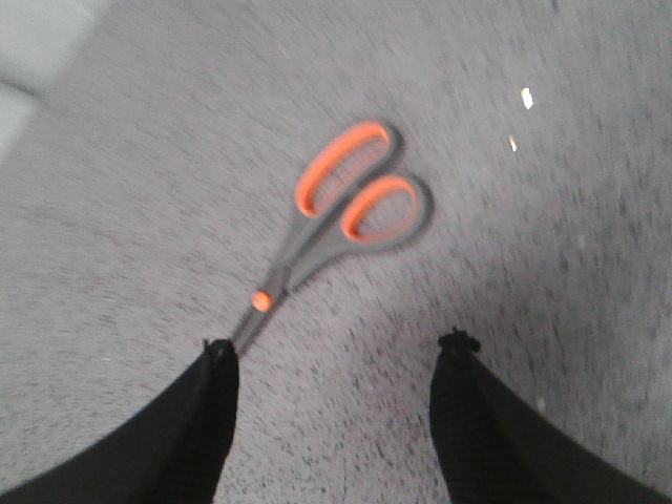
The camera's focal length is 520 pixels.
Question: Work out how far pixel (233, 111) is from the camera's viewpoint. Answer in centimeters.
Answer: 34.9

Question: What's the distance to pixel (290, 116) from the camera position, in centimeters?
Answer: 32.3

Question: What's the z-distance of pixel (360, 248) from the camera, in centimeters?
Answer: 27.4

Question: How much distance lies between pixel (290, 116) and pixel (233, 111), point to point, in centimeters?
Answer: 4.8

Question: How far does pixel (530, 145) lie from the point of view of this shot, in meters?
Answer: 0.245

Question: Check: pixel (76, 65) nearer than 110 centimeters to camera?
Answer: yes

